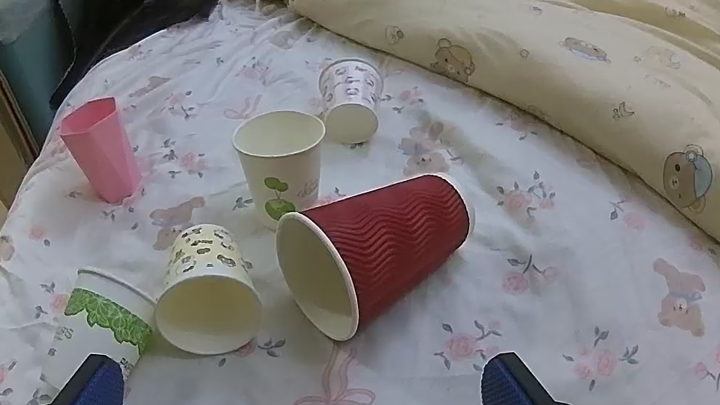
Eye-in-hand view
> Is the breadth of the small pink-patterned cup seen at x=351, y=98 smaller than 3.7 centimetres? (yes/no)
No
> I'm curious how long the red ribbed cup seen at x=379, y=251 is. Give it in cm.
Around 13.7 centimetres
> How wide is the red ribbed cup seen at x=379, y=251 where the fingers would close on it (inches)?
Around 3.0 inches
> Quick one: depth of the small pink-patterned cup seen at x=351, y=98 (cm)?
Around 41.6 centimetres
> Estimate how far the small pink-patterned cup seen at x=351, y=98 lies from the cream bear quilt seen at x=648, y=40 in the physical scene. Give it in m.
Around 0.407 metres
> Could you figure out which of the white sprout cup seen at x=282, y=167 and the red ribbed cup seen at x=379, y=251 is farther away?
The white sprout cup
